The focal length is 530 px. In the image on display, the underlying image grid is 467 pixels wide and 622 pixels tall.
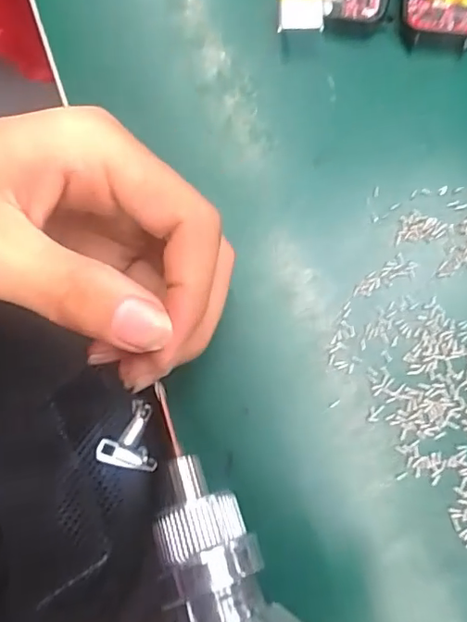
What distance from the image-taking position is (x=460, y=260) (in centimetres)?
21.4

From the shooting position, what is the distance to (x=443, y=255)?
0.702ft

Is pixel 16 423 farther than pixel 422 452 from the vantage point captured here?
Yes

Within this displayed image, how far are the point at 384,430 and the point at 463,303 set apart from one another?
0.196ft

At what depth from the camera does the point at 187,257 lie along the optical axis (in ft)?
0.488

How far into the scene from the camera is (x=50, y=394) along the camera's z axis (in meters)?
0.337

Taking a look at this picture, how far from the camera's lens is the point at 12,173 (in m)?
0.145

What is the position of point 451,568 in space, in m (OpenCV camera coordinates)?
(0.080, 0.091, 0.204)

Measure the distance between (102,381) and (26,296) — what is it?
20.2cm

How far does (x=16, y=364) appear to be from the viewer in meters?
0.338

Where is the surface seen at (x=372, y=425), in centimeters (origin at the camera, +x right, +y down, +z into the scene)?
(5.4, 4.2, 21.1)

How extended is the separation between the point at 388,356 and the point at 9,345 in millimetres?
237

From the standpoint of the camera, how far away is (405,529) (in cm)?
20.6

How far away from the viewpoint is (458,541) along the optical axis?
0.204 metres

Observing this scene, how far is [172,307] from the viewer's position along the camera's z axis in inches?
5.82

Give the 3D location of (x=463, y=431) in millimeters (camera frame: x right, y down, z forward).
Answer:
(88, 44, 206)

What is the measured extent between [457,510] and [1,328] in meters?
0.272

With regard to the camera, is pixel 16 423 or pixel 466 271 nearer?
pixel 466 271

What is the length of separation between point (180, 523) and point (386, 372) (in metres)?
0.112

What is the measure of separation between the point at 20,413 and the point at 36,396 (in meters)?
0.012
